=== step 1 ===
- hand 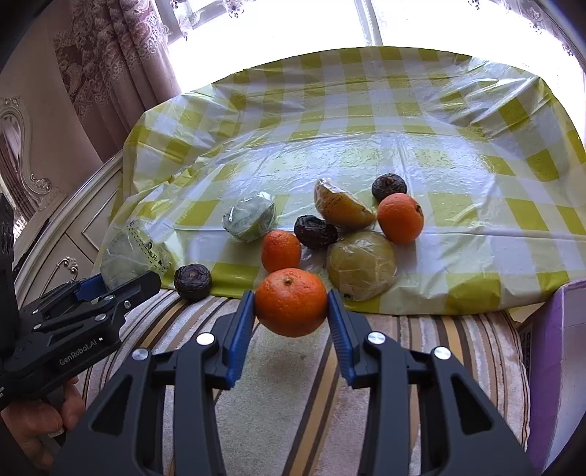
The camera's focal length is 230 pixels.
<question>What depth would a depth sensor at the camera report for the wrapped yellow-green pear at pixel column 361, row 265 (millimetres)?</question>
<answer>~159 mm</answer>
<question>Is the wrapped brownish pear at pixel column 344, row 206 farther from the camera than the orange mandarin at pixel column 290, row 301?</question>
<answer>Yes</answer>
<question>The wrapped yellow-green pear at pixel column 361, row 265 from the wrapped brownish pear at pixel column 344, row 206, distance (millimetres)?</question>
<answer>~48 mm</answer>
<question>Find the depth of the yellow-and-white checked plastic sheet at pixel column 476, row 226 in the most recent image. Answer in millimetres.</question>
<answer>~172 mm</answer>
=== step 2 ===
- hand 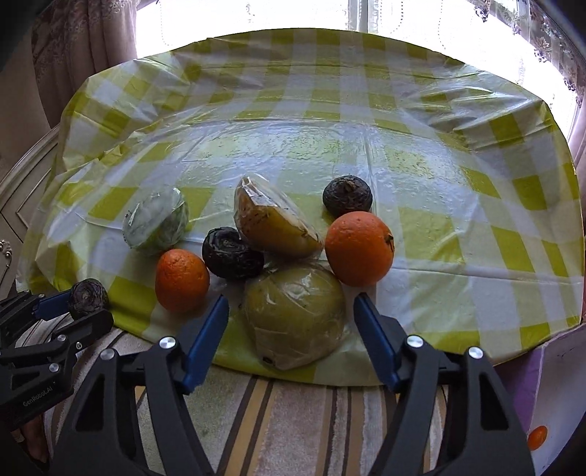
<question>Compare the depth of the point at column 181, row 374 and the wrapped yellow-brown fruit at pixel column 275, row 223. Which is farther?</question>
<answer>The wrapped yellow-brown fruit at pixel column 275, row 223</answer>
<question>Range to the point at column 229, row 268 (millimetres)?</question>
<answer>~127 mm</answer>
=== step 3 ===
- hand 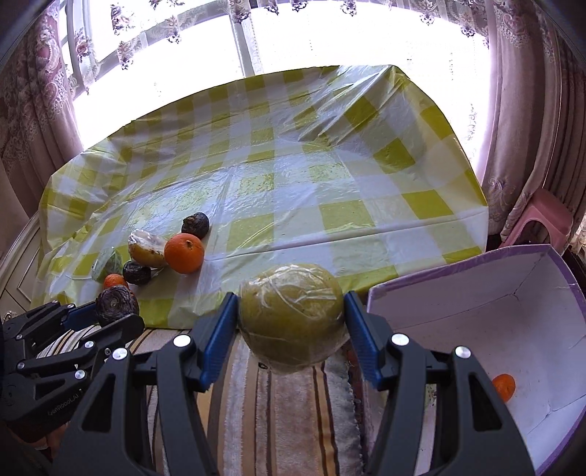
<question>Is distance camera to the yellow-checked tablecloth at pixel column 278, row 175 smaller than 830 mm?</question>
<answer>Yes</answer>
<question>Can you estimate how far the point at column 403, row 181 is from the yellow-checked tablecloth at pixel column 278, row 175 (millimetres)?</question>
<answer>~194 mm</answer>
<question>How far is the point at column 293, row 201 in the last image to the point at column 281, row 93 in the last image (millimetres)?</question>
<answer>~433 mm</answer>
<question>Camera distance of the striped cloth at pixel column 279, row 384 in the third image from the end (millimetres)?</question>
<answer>~115 mm</answer>
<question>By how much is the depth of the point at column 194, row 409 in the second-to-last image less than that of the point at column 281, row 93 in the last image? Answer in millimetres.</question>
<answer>451 mm</answer>
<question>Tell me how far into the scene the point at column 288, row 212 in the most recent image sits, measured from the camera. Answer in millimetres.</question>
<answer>~280 mm</answer>
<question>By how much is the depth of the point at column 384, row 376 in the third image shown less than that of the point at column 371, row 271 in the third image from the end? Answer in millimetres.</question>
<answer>96 mm</answer>
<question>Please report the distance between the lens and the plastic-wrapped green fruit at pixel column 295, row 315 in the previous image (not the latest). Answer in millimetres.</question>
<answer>~103 mm</answer>
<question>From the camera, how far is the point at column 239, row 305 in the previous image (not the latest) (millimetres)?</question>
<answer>~134 mm</answer>
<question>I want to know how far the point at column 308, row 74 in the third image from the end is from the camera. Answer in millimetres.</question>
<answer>~503 mm</answer>
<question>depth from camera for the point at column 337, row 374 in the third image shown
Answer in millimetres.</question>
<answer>~165 mm</answer>
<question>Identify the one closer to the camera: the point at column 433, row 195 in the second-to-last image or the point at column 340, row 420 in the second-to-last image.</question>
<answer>The point at column 340, row 420 in the second-to-last image</answer>
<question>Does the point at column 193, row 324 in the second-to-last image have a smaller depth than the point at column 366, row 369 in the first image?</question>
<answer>No</answer>
